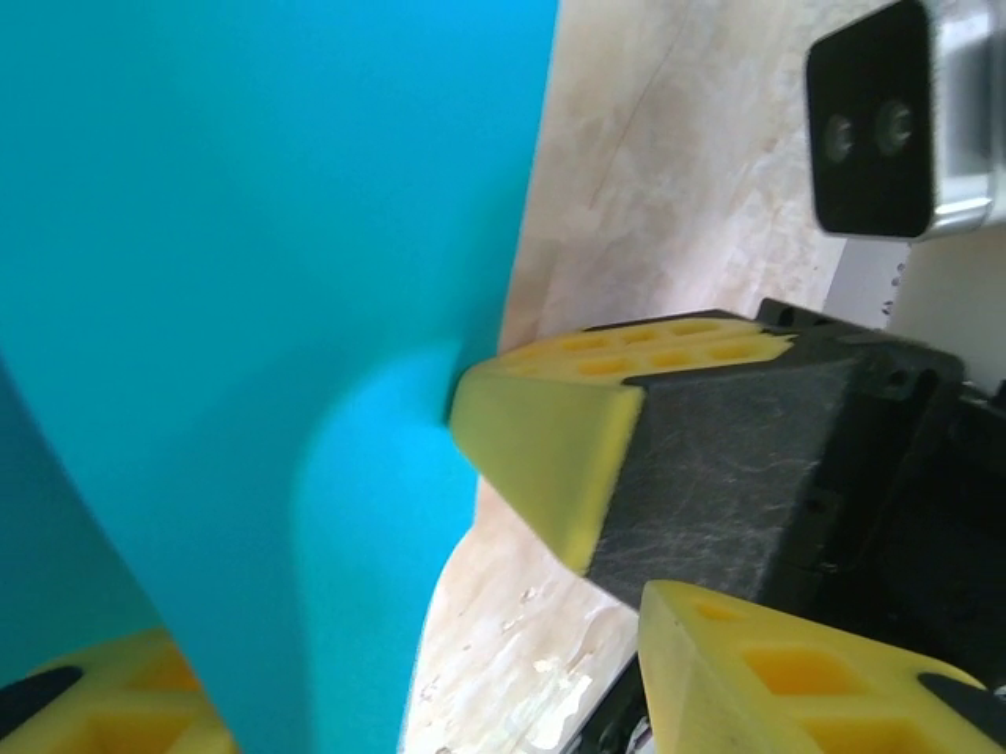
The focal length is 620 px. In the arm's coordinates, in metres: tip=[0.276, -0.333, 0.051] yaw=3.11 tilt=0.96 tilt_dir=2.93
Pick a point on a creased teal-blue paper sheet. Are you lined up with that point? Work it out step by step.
Creased teal-blue paper sheet: pixel (263, 195)
Where the gripper would land if lowered vertically: (341, 509)
Error right in the image ≈ -0.003 m
Error up in the image ≈ 0.057 m
Image right, in the arm's axes = (cos(yaw), sin(yaw)) = (cos(3.11), sin(3.11)) = (-1.000, 0.032)
Image up, in the arm's axes = (-sin(yaw), cos(yaw)) = (-0.032, -1.000)
Move = error right * image right + error up * image up = -0.003 * (-1.000, 0.032) + 0.057 * (-0.032, -1.000) = (0.001, -0.057) m
New position = tip + move = (0.276, -0.333) + (0.001, -0.057) = (0.277, -0.390) m
Length of the move = sqrt(0.001^2 + (-0.057)^2) = 0.057 m
Lined up (within 0.02 m)? 0.057 >= 0.02, so no
